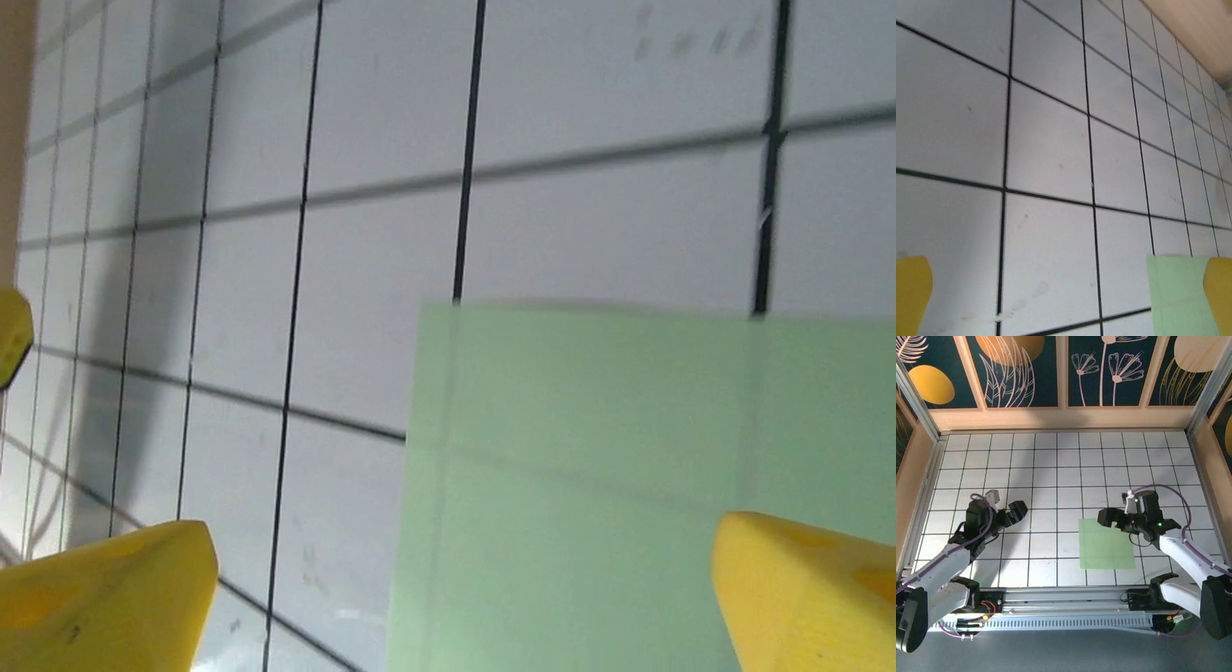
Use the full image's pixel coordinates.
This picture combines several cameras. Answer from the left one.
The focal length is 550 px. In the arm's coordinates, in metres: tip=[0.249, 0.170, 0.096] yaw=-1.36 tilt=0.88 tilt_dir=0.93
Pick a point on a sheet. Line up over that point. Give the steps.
Sheet: at (604, 476)
Spot straight below the gripper: (643, 493)
Offset right in the picture: about -0.011 m
Offset up in the picture: about 0.004 m
Picture right, in the arm's axes = (cos(yaw), sin(yaw)) = (cos(-1.36), sin(-1.36)) = (0.209, -0.978)
Picture up, in the arm's axes = (-sin(yaw), cos(yaw)) = (0.978, 0.209)
Move = offset right * picture right + offset up * picture up = -0.011 * (0.209, -0.978) + 0.004 * (0.978, 0.209) = (0.002, 0.012) m
Target = tip + move = (0.249, 0.170) + (0.002, 0.012) = (0.251, 0.182) m
Distance to move = sqrt(0.002^2 + 0.012^2) = 0.012 m
Already lined up (within 0.02 m)? 0.012 < 0.02, so yes
